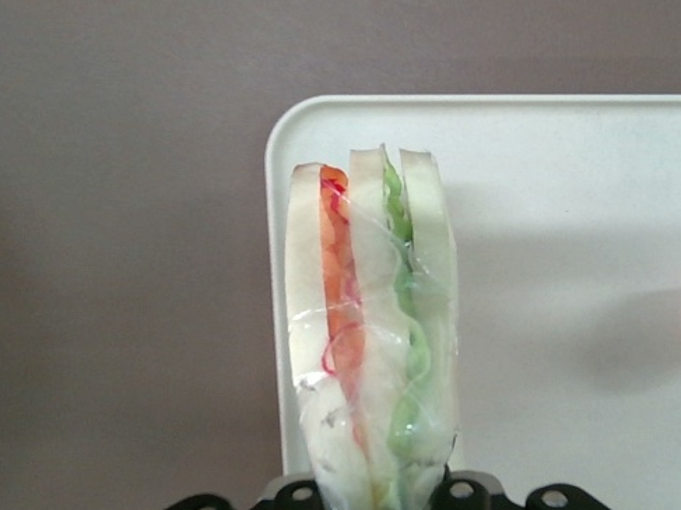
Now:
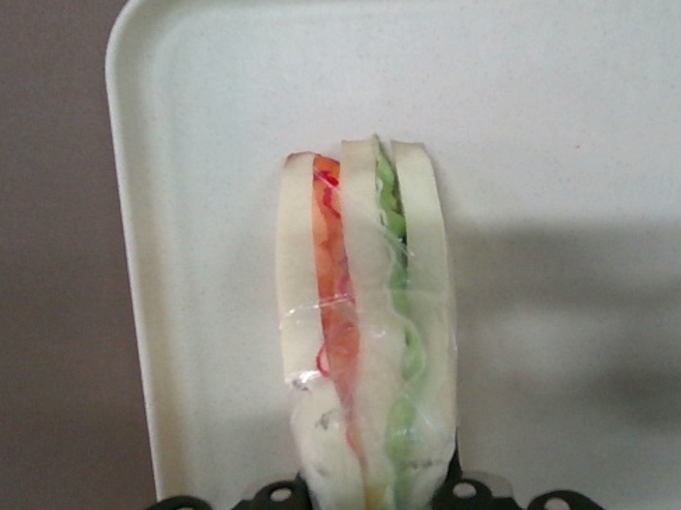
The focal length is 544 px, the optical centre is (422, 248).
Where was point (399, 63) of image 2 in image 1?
[455, 155]
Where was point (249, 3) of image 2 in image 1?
[359, 114]
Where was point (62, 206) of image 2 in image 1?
[221, 240]
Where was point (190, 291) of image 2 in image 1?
hidden
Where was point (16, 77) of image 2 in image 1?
[196, 155]
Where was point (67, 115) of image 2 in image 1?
[229, 180]
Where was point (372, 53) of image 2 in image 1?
[438, 149]
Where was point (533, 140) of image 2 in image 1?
[539, 206]
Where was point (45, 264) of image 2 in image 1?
[207, 280]
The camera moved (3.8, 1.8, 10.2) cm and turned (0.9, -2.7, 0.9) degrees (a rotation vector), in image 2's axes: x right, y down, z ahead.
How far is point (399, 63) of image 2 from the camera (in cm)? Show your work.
In image 1: (455, 155)
Lens distortion: small
Without the rotation = (455, 155) rotated by (-0.9, 2.7, -0.9) degrees = (479, 163)
Disparity in y = 163 - 63 = 100 px
Pixels from centre = 163 - 248 = -85 px
Depth = (focal length × move down - pixels from centre × move ahead) / disparity = (544 × 1.8 - (-85) × 10.2) / 100 = (979.2 - (-867)) / 100 = 1846.2 / 100 = 18.5 cm
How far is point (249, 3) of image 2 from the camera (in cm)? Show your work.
In image 1: (359, 114)
Lens distortion: small
Without the rotation = (359, 114) rotated by (-0.9, 2.7, -0.9) degrees = (383, 124)
Disparity in x = 383 - 249 = 134 px
Pixels from centre = 383 - 422 = -39 px
Depth = (focal length × move right - pixels from centre × move ahead) / disparity = (544 × 3.8 - (-39) × 10.2) / 134 = (2067.2 - (-397.8)) / 134 = 2465 / 134 = 18.4 cm
